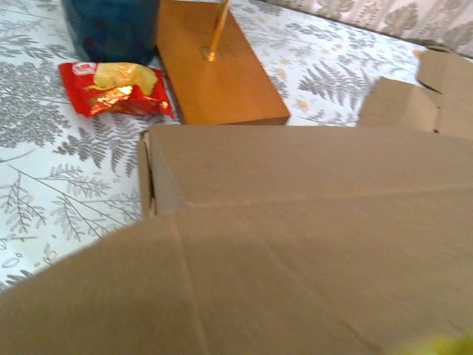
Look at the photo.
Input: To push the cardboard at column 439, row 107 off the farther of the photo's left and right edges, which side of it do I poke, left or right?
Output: right
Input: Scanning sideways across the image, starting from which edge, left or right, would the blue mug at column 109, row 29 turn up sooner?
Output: left
